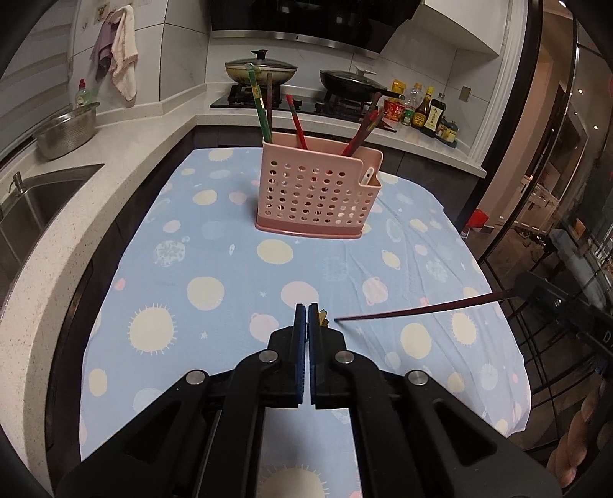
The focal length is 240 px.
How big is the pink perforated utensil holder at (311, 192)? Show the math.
Actual span ≈ 15.8 cm
Edge pixels: (314, 237), (324, 139)
Span in pixels = √((324 − 314)² + (237 − 139)²) = 99 px
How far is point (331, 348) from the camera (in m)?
0.087
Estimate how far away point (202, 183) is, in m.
0.434
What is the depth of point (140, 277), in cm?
26.2
